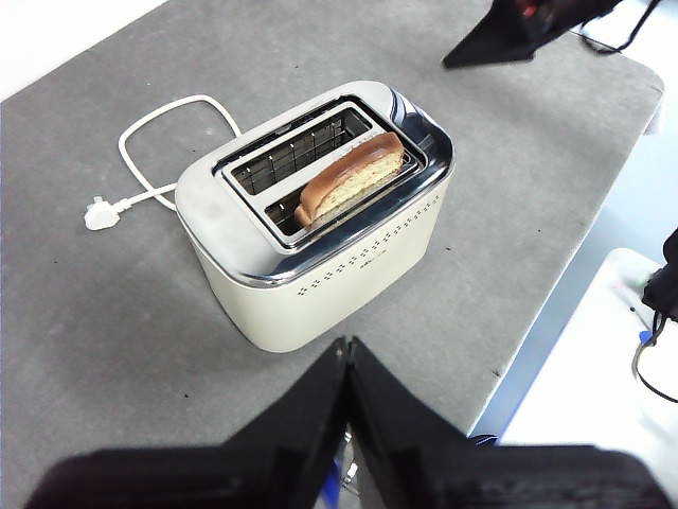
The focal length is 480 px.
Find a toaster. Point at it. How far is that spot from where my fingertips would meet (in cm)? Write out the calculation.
Where the fingertips would meet: pixel (346, 352), depth ≈ 13.3 cm
Toaster: pixel (318, 288), depth ≈ 41.7 cm
Ahead = object depth − fingertip depth = 41.7 − 13.3 = 28.4 cm
Right of the fingertips ≈ -2.5 cm
Down from the fingertips ≈ 0.3 cm
Straight-line distance = √(ahead² + right² + down²) = √(28.4² + (-2.5)² + 0.3²) = 28.5 cm
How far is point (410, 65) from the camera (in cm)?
77.7
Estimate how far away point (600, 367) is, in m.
0.537
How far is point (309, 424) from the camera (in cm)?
8.5
